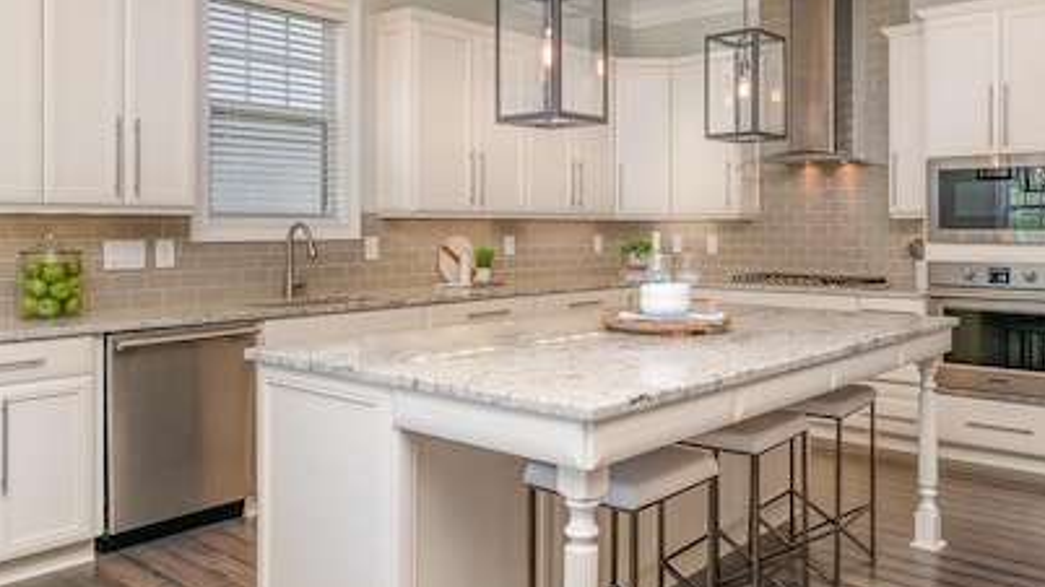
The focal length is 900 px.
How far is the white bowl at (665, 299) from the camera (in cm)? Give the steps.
Edges: (638, 299), (691, 299)
True span ≈ 18.2 cm
Span in pixels = 691 - 638 = 53 px
Distance from the camera = focal length * true span / span in pixels = 900 * 18.2 / 53 = 309.1 cm
